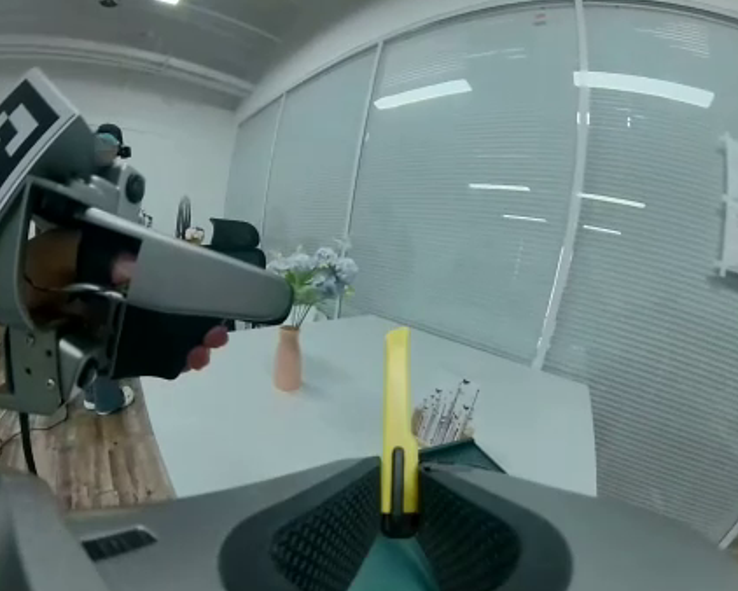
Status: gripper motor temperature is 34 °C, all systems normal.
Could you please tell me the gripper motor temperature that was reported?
The reported gripper motor temperature is 34 °C.

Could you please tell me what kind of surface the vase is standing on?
A white tabletop

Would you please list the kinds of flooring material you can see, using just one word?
Wood

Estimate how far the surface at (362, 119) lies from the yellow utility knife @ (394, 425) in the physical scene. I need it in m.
Approximately 1.717 metres.

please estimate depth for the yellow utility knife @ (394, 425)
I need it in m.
Approximately 0.111 metres.

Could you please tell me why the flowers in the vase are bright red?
They aren't red; they're pale blue.

